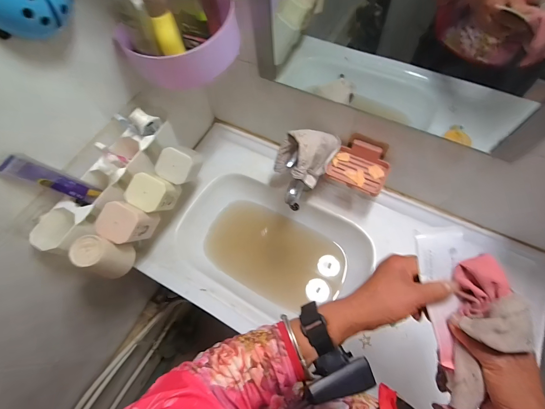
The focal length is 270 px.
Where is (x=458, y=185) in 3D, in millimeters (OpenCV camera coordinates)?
(415, -42, 609)

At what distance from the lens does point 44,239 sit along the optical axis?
0.48m

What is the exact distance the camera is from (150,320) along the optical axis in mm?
904

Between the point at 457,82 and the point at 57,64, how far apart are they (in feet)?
3.10

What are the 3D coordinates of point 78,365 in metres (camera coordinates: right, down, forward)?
(-0.514, 0.426, 0.727)

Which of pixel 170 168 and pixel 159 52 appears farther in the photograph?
pixel 170 168

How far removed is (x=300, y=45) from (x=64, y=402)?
1.23 meters

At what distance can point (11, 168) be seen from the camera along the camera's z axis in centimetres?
39.3

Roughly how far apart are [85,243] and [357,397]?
0.49m

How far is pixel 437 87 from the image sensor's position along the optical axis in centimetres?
82.6

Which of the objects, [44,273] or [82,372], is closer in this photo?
[44,273]

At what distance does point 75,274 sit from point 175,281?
220 mm

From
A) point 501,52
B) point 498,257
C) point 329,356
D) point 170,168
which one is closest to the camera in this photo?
point 329,356

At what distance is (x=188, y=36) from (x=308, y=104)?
28.1 cm

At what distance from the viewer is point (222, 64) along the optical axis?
500 mm

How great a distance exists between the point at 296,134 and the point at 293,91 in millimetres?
111

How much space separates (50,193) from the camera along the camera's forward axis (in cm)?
48.2

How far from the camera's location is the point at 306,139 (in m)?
0.56

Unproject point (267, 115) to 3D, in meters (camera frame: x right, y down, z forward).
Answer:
(-0.015, -0.247, 0.757)

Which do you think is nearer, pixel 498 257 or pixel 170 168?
pixel 170 168

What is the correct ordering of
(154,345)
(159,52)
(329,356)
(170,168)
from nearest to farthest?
(329,356), (159,52), (170,168), (154,345)

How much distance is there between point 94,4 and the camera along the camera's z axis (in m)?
0.41

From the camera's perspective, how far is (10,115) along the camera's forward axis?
0.40 metres
